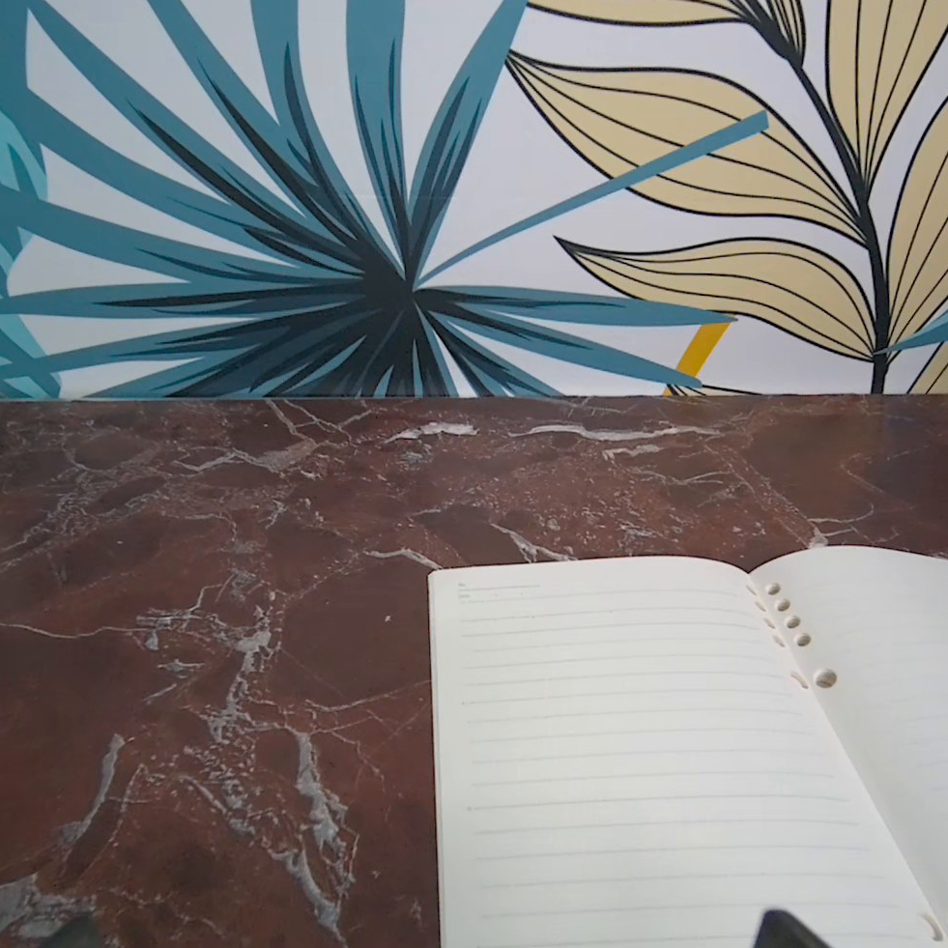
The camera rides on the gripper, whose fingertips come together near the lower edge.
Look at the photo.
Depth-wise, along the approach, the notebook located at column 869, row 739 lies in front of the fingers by 4.9 inches.
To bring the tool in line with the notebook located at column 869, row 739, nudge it right.
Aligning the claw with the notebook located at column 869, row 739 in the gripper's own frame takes 6.5 inches right and 2.9 inches down.
